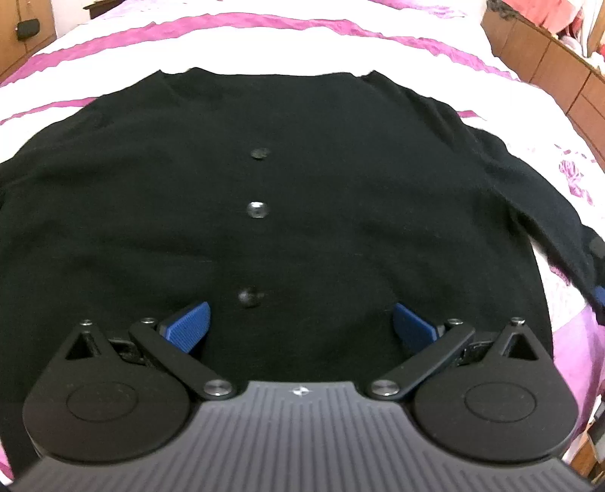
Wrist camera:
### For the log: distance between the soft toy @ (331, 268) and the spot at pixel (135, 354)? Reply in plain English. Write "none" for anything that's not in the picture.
none

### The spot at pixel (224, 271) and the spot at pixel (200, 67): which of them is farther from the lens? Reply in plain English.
I think the spot at pixel (200, 67).

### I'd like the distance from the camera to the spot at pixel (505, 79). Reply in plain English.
Around 42 cm.

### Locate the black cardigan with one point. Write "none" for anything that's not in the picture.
(340, 211)

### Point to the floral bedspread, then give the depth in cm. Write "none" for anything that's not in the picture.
(287, 45), 32 cm

